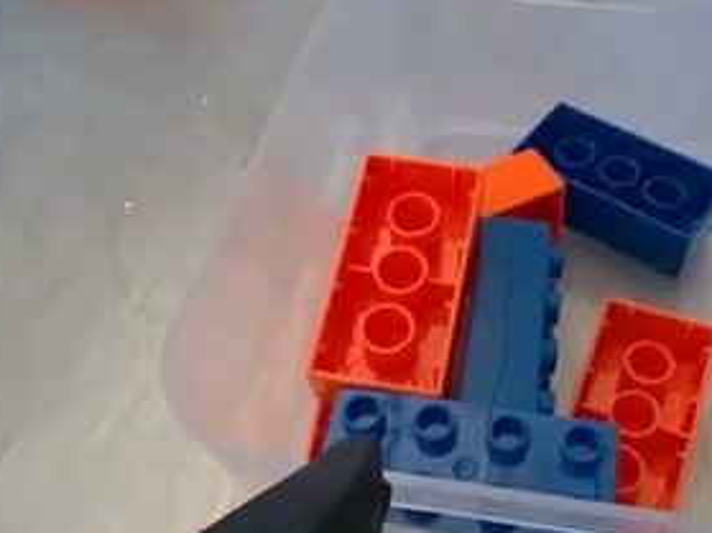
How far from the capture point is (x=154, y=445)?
24.2 cm

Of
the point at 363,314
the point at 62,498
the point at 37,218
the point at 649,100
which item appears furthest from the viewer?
the point at 37,218

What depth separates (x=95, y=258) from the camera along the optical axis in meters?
0.293

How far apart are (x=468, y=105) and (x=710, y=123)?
87mm

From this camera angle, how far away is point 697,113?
283 millimetres

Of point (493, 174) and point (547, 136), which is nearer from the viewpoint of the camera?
point (493, 174)

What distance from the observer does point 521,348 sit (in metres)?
0.200

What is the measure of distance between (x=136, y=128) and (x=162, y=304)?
9.1 cm

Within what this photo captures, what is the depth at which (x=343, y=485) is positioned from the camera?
87 millimetres

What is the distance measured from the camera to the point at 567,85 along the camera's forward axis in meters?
0.291

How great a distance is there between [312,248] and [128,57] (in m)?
0.142

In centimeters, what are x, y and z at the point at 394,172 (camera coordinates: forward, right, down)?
(21.7, 1.1, -2.4)

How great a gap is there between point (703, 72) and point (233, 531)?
0.251m

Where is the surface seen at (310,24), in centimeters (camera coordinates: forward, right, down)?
(37.0, -1.8, -10.4)

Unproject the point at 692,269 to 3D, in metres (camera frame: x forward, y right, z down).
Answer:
(0.257, 0.109, 0.001)

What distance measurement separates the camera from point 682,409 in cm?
20.2

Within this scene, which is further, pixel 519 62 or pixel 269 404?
pixel 519 62

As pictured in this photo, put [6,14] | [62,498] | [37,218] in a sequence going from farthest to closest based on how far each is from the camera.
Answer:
[6,14]
[37,218]
[62,498]

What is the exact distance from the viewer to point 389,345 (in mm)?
198

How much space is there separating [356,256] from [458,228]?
0.089ft

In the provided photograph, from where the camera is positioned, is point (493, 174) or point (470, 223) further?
point (493, 174)

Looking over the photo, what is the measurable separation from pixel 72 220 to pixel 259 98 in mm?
86

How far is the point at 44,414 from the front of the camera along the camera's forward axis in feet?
0.831
